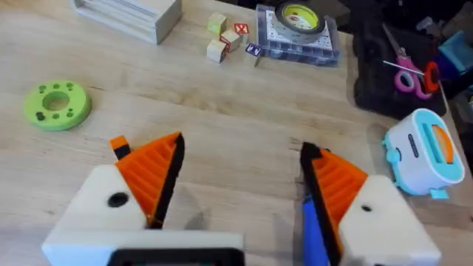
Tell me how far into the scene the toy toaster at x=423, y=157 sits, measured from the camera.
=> ~0.426 metres.
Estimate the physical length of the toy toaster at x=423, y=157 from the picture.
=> ~0.140 metres.
